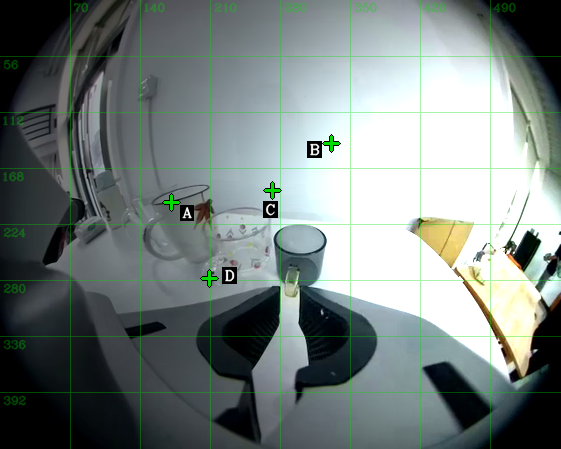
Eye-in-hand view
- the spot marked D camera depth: 15 centimetres
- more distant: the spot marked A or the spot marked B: the spot marked B
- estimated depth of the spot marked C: 40 centimetres
